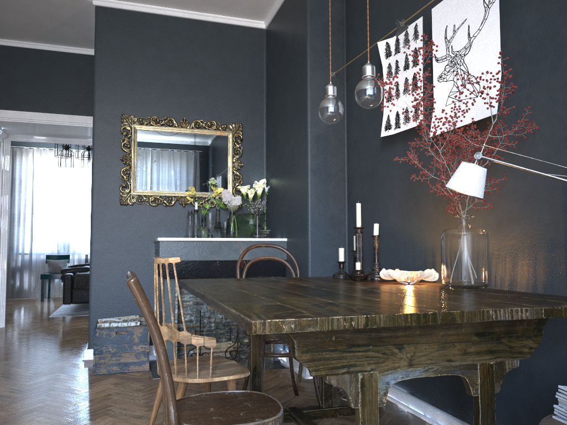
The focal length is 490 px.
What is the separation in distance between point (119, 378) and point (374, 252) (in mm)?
2012

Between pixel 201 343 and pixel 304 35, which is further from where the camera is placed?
pixel 304 35

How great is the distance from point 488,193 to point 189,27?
3.25 metres

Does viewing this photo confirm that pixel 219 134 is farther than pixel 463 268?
Yes

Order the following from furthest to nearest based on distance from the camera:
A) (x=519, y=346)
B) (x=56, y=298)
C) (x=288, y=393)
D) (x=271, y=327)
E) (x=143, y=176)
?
(x=56, y=298), (x=143, y=176), (x=288, y=393), (x=519, y=346), (x=271, y=327)

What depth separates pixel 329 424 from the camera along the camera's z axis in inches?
97.3

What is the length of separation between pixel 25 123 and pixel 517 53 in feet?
16.2

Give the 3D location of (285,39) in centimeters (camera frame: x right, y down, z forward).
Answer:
(2, -149, 403)

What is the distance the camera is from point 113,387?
3146 mm

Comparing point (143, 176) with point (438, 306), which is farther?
point (143, 176)

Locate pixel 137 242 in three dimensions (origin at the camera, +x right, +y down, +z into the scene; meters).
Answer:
(-1.24, 0.18, 4.14)

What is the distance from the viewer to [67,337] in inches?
196

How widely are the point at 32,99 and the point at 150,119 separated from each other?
5.39ft

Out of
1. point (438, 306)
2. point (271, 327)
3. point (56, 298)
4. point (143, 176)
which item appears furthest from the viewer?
point (56, 298)

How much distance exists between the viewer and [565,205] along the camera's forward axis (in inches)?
70.2

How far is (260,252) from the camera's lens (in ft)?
12.6

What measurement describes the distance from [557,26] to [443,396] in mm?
1725

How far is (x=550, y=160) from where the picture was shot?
185cm

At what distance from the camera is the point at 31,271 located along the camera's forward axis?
8.98m

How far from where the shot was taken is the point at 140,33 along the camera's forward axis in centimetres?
426

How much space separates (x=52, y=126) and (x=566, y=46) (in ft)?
16.6

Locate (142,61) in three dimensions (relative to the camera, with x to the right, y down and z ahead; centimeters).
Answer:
(-122, -137, 424)

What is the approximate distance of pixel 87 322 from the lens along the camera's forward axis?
5953 mm
